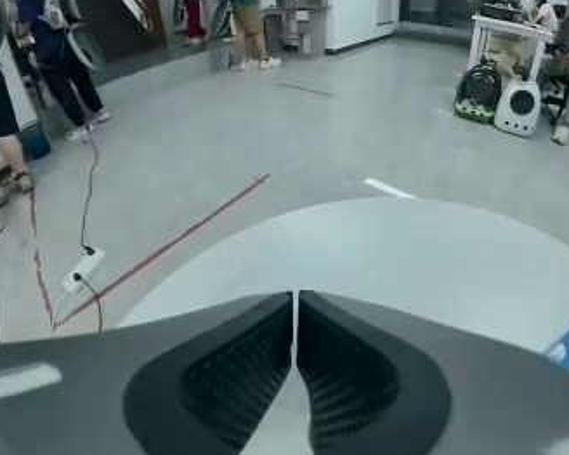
Check whether point column 450, row 7 lies at a greater depth than point column 274, row 124. (yes/no)
=> yes
Find the distance between point column 96, row 322 and the camera.
=> 0.84 metres
Under 0.16 metres from the camera, point column 401, row 330? (yes/no)
=> yes
Depth reading at point column 167, row 63?
=> 2.54 metres
Where along the depth axis is point column 226, row 70, counting from the camera?
=> 2.81 metres
Estimate depth: point column 193, row 138.
=> 1.69 metres
Measure how far point column 226, row 70 and point column 193, row 138 are from each other.
=> 1.71 metres
Give an estimate of the distance between point column 167, row 63 and point column 401, row 330.
=> 3.42 metres
